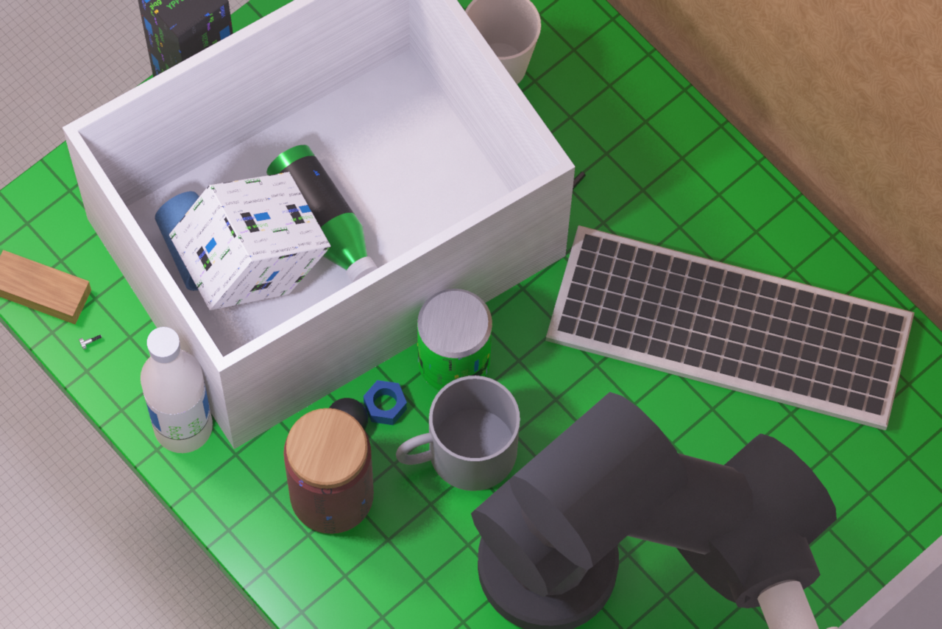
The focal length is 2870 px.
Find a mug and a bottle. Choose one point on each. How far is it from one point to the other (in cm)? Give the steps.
Mug: at (469, 434), depth ≈ 290.9 cm
Bottle: at (175, 394), depth ≈ 276.2 cm
Difference in the image plane ≈ 28.7 cm
Depth difference = 290.9 - 276.2 = 14.7 cm
Straight-line distance = √(difference in the image plane² + depth difference²) = √(28.7² + 14.7²) = 32.2 cm
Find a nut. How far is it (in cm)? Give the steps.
Location: (383, 390)
Edges: (364, 399), (406, 405)
Span in pixels = √((406 - 364)² + (405 - 399)²) = 42 px
Actual span ≈ 4.3 cm
Depth = focal length × actual span / span in pixels = 2870 × 4.3 / 42 = 293.8 cm
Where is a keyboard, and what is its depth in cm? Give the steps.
Location: (731, 327)
Edges: (562, 282), (899, 371)
Span in pixels = √((899 - 562)² + (371 - 282)²) = 349 px
Actual span ≈ 35.6 cm
Depth = focal length × actual span / span in pixels = 2870 × 35.6 / 349 = 292.8 cm
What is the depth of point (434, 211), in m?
3.002
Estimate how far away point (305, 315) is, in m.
2.723
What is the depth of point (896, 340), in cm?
293.9
